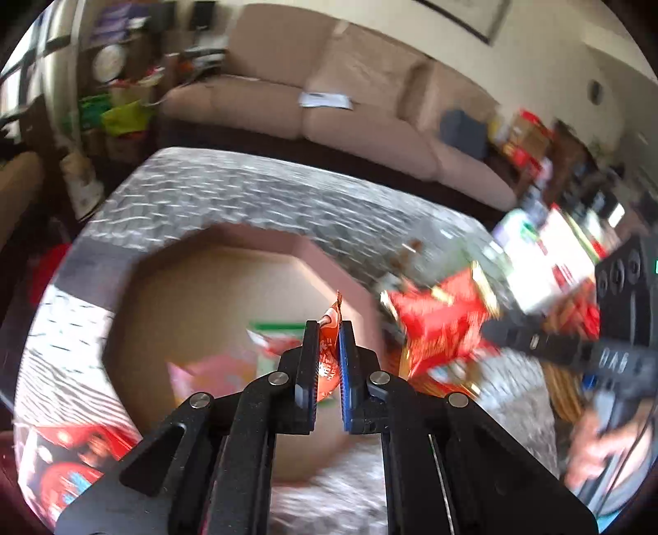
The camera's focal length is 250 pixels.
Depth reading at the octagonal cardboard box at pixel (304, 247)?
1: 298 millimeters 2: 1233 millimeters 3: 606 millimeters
1: 298 millimeters
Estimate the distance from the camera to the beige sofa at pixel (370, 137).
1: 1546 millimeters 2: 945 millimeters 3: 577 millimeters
2: 945 millimeters
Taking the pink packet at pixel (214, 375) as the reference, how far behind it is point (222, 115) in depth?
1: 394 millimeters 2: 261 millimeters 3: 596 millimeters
3: 596 millimeters
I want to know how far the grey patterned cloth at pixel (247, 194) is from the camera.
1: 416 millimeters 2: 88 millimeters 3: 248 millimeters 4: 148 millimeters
1: 416 millimeters
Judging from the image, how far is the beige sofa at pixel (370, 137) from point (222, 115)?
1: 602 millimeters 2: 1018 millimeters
1: 602 millimeters
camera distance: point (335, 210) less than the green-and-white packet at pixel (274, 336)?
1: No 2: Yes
1: No
